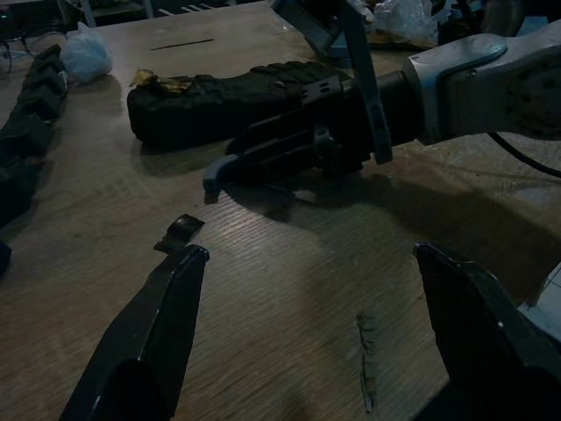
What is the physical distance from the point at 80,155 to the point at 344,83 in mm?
212

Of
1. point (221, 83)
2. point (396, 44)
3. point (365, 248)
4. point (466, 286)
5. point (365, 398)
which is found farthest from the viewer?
point (396, 44)

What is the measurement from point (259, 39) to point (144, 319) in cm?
55.2

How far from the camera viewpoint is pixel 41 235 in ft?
0.705

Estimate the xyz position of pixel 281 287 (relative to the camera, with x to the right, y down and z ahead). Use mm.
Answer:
(-1, 40, 188)

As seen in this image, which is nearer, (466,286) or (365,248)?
(466,286)

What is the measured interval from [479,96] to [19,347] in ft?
0.888

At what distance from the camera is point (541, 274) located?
0.201m

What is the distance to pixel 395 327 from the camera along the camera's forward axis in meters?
0.173

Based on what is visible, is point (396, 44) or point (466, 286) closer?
point (466, 286)

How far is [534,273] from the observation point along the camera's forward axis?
201 mm

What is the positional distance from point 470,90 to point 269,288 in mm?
163

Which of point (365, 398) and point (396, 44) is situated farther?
point (396, 44)

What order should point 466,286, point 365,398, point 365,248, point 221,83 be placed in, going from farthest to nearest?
point 221,83 > point 365,248 > point 365,398 > point 466,286

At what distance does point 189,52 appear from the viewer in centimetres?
50.3

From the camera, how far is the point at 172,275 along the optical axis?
3.25 inches

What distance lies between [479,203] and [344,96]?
4.67 inches

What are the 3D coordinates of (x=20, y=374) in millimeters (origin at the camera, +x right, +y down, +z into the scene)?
(-112, 70, 152)

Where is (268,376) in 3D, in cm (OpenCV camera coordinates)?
(-0.7, 7.1, 15.2)

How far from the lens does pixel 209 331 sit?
0.544 feet

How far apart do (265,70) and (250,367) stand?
11.69 inches

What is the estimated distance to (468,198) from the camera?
9.86 inches

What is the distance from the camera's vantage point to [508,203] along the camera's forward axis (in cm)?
24.6
